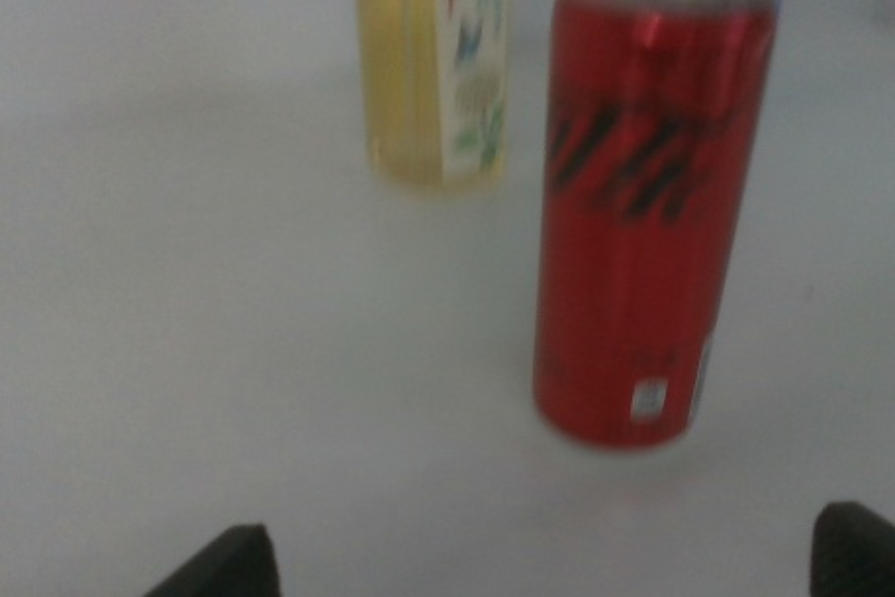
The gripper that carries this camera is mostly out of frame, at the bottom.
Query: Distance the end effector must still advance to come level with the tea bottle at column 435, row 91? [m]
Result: Around 0.335 metres to go.
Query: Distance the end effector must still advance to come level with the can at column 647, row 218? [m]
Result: Around 0.122 metres to go.
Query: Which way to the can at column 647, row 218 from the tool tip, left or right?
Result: I'd say right.
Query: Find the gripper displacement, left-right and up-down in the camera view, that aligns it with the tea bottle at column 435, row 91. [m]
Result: Slide 0.042 metres left and 0.037 metres up.
